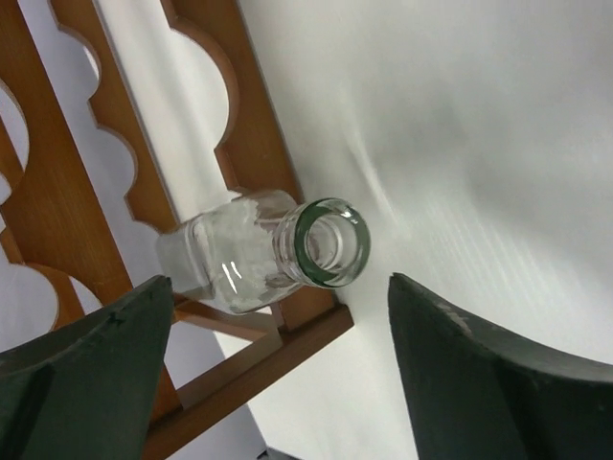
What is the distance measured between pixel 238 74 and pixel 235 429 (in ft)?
1.399

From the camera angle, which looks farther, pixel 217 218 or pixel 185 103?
pixel 185 103

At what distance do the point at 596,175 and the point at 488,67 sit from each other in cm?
5.2

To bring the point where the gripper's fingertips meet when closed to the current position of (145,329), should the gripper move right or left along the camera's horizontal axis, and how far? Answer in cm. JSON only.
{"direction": "left", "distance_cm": 3.6}

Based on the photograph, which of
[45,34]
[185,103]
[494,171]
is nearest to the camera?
[494,171]

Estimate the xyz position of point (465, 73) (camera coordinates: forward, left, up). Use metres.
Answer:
(0.159, -0.060, 0.059)

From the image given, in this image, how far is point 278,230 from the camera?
0.607 ft

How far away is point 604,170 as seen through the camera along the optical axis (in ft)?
0.452

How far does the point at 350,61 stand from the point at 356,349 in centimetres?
17.5

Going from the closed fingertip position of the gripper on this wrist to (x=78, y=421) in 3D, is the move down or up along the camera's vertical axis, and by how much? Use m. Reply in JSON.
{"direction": "down", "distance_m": 0.018}

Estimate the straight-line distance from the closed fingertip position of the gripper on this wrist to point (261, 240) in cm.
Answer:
4.8

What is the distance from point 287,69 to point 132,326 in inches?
6.72

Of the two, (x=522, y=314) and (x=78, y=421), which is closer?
(x=78, y=421)

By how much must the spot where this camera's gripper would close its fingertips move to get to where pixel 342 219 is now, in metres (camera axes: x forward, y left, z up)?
(0.030, -0.025, 0.023)

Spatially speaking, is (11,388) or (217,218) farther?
(217,218)

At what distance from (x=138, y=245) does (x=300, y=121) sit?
0.335 m

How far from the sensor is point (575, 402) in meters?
0.056

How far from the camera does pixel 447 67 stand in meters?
0.164

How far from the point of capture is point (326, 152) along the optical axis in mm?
229

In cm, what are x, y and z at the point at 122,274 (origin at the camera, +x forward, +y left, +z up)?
(18.6, 8.5, -2.1)

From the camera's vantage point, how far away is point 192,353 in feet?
1.616

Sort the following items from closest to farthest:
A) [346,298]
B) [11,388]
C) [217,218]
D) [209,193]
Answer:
[11,388] → [217,218] → [346,298] → [209,193]

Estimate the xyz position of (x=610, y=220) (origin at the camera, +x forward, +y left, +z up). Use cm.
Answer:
(14.2, -10.1, 0.3)

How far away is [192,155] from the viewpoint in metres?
0.349

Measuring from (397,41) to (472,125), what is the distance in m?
0.048

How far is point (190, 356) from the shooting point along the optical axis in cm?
49.0

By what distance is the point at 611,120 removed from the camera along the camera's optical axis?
0.433ft
